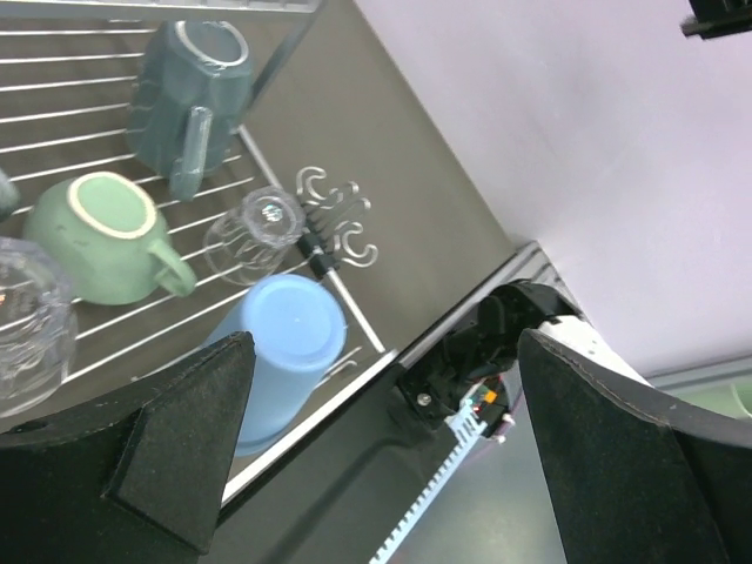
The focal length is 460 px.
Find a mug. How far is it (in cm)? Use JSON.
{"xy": [95, 222], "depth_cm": 27.4}
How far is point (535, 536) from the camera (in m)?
0.532
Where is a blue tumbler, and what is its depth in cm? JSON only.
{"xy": [294, 317], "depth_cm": 25.0}
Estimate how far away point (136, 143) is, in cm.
35.8
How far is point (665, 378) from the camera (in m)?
0.735
